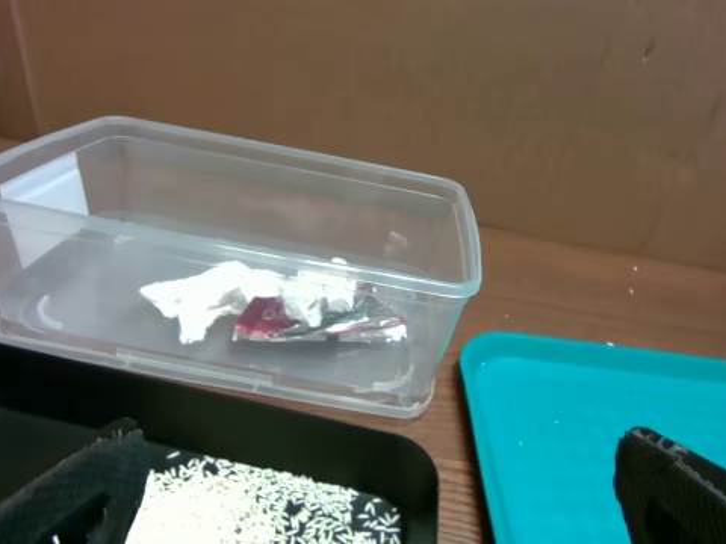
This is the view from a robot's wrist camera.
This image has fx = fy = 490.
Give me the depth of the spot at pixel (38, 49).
The distance between the camera and the spot at pixel (38, 49) comes out to 57.5 cm.
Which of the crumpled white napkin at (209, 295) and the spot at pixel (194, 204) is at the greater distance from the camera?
Of the two, the crumpled white napkin at (209, 295) and the spot at pixel (194, 204), the farther is the spot at pixel (194, 204).
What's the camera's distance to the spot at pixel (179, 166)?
The spot at pixel (179, 166) lies at roughly 43.6 cm from the camera.
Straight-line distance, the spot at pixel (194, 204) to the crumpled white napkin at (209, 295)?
In the real scene, the spot at pixel (194, 204) and the crumpled white napkin at (209, 295) are separated by 16.2 cm, point to point.
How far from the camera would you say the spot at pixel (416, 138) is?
The camera is separated from the spot at pixel (416, 138) by 56.5 cm.
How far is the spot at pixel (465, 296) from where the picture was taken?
The image puts the spot at pixel (465, 296) at a depth of 26.9 cm.
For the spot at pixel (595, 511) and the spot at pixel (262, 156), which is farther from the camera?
In this photo, of the spot at pixel (595, 511) and the spot at pixel (262, 156), the more distant one is the spot at pixel (262, 156).
